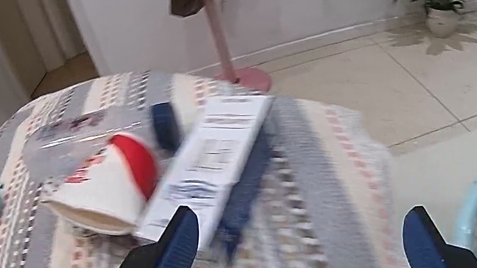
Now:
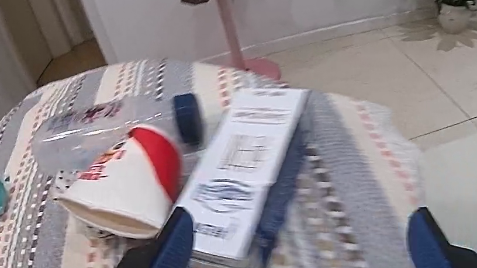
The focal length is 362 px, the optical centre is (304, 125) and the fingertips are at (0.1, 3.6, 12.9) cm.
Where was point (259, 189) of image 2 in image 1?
[221, 188]
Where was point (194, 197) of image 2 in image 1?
[166, 197]
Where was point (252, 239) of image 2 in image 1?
[214, 234]
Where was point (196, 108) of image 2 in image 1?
[172, 116]
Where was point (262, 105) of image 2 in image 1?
[229, 112]
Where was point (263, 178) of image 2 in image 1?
[226, 178]
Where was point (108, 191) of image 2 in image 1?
[90, 193]
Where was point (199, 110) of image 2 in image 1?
[175, 118]
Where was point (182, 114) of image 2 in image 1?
[159, 122]
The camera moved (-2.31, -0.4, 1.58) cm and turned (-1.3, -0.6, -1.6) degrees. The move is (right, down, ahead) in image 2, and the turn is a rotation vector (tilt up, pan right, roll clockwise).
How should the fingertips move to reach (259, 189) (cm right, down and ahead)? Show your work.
Match in image 1: (221, 188)
Lens distortion: small
Without the rotation = (221, 188) rotated by (1.3, 0.6, 1.6) degrees = (224, 177)
Disparity in x = 224 - 259 = -35 px
Pixels from centre = 224 - 304 = -80 px
Depth = (focal length * move right - pixels from centre * move ahead) / disparity = (362 * (-2.31) - (-80) * 1.58) / (-35) = (-836.22 - (-126.4)) / (-35) = -709.82 / (-35) = 20.3 cm
Right of the camera = (x - centre x) * depth / focal length = (259 - 304) * 20.3 / 362 = -2.5 cm
Down from the camera = (y - centre y) * depth / focal length = (189 - 125) * 20.3 / 362 = 3.6 cm
Offset = (right, down, depth) - fingertips = (-2.5, 3.6, 20.3) - (0.1, 3.6, 12.9) = (-2.6, 0.0, 7.4) cm
Would closing now pinch that exact spot? no
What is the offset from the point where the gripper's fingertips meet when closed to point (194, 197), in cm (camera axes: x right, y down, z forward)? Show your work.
Match in image 1: (166, 197)
Lens distortion: too large to triangulate
Depth by eye ~ 20.3 cm
Right of the camera ~ -6.4 cm
Down from the camera ~ 4.2 cm
Offset = (right, down, depth) - fingertips = (-6.4, 4.2, 20.3) - (0.1, 3.6, 12.9) = (-6.5, 0.6, 7.4) cm
Would closing now pinch that exact spot? no
